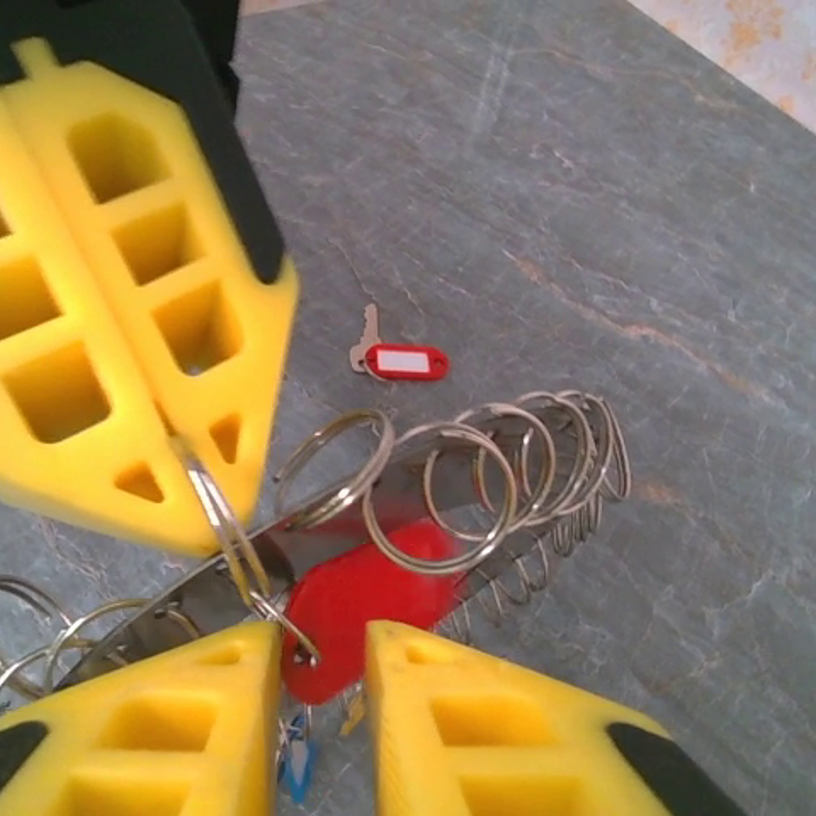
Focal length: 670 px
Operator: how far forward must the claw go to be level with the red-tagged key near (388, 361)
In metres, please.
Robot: The forward offset of the red-tagged key near (388, 361) from the gripper's fingertips along the approach axis is 0.285 m.
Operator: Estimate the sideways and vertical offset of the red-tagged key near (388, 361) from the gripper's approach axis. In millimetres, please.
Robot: To line the gripper up with the red-tagged key near (388, 361) in its own frame, it should move 36 mm to the right and 73 mm down.
